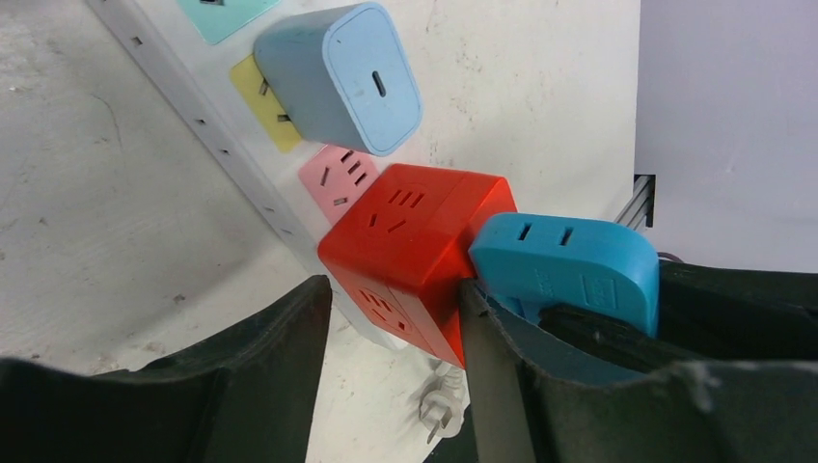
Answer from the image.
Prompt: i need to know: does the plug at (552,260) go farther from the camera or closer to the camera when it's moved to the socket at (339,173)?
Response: farther

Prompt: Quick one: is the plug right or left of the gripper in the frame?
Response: right

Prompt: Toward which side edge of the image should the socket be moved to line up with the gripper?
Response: right

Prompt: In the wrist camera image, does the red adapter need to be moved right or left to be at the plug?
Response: right

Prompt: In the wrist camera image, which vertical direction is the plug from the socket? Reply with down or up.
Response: down

